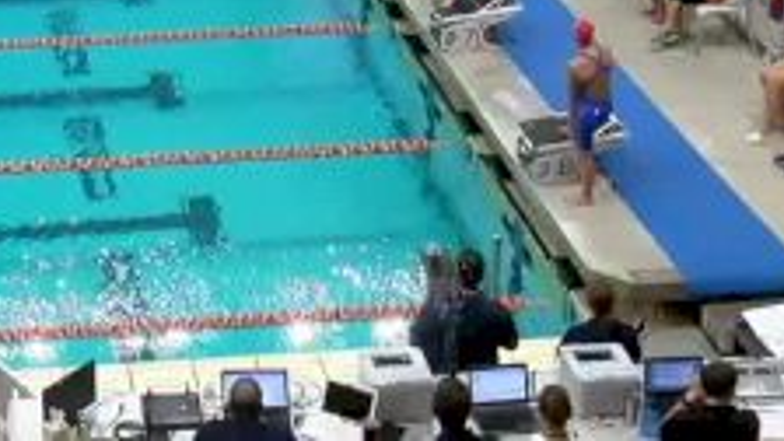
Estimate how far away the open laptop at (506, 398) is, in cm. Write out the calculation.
Edge pixels: (469, 388), (535, 388)
Physical span ≈ 21.7 cm
Span in the image = 535 − 469 = 66 px
Focal length ≈ 2220 px
Depth = focal length × physical span ÷ span in the image = 2220 × 21.7 ÷ 66 = 729.9 cm
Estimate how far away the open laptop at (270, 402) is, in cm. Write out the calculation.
Edge pixels: (222, 396), (292, 396)
Physical span ≈ 22.8 cm
Span in the image = 292 − 222 = 70 px
Depth = focal length × physical span ÷ span in the image = 2220 × 22.8 ÷ 70 = 723.1 cm
